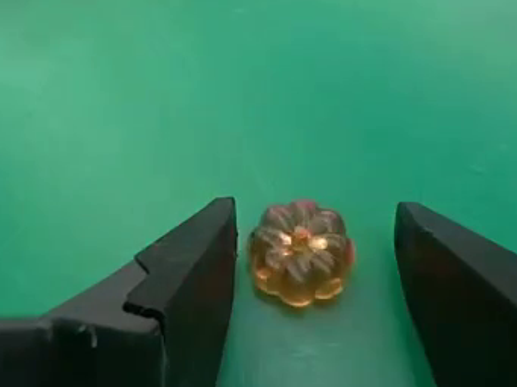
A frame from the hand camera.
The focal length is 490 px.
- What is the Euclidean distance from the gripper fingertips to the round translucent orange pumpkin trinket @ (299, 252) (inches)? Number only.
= 0.4
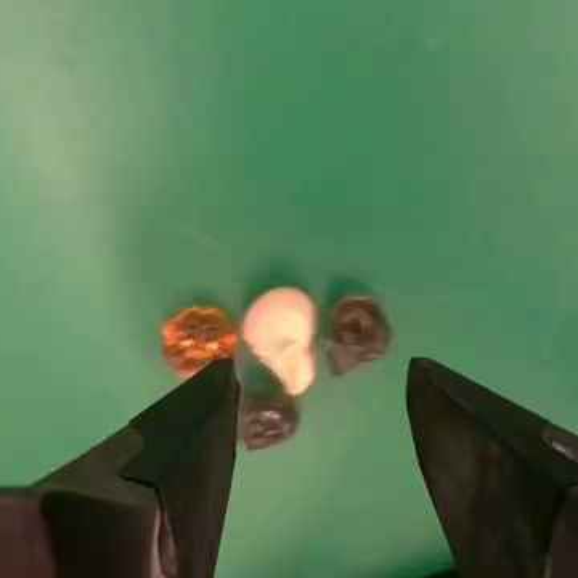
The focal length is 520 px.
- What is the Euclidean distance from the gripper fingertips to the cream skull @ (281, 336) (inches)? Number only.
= 0.7
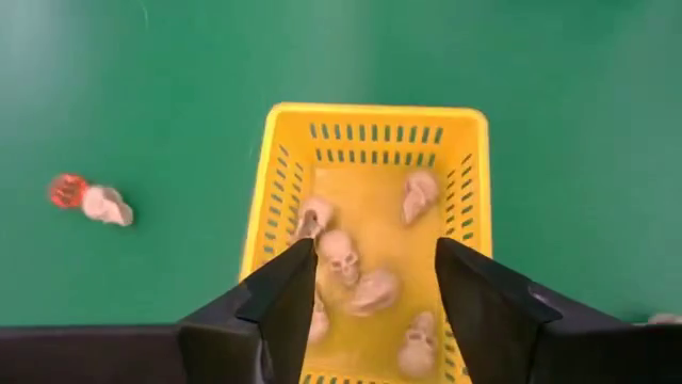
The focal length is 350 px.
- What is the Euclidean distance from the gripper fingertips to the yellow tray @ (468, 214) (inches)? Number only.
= 3.1
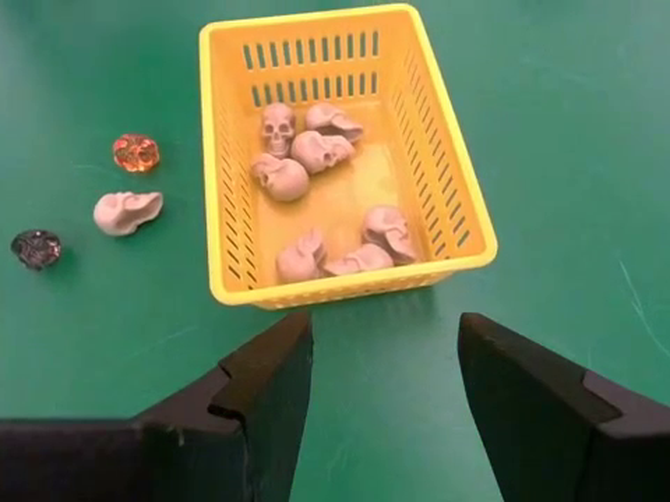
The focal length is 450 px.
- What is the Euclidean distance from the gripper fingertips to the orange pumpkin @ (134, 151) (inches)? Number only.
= 8.1
